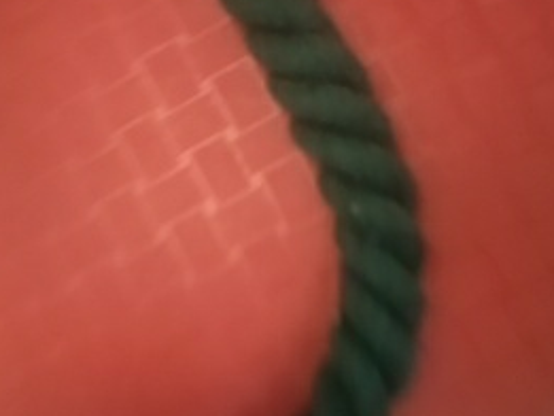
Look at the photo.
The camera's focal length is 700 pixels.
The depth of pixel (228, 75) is 111 mm.
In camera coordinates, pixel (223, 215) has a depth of 110 mm.
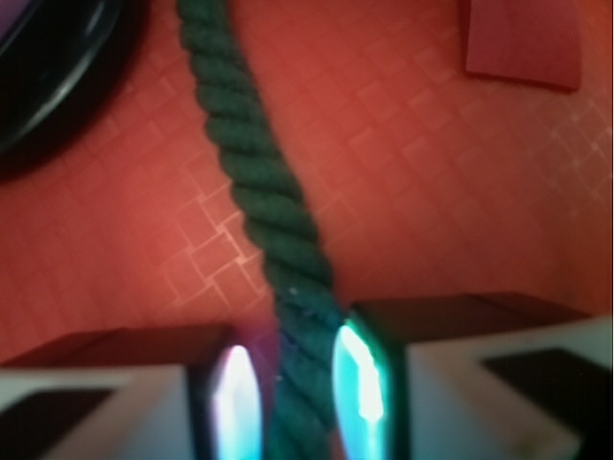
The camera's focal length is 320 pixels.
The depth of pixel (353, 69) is 70 mm.
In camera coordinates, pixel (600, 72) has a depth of 67 mm.
